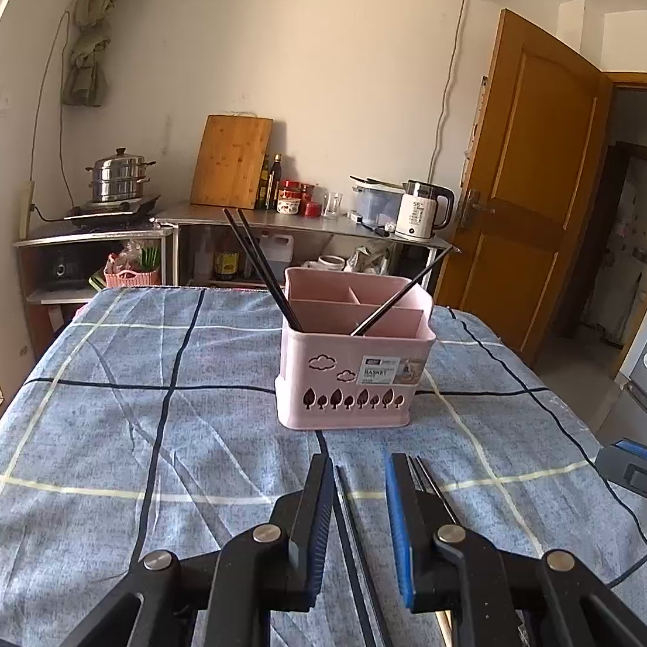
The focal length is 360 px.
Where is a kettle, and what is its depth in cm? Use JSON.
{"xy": [417, 222], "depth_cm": 131.2}
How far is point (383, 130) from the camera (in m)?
1.46
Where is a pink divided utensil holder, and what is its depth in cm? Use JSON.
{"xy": [336, 380], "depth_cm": 35.2}
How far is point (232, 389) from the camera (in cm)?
39.2
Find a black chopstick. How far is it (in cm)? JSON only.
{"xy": [378, 314], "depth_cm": 33.8}
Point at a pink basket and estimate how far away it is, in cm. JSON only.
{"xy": [124, 277], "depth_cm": 110.8}
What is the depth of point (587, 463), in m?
0.39
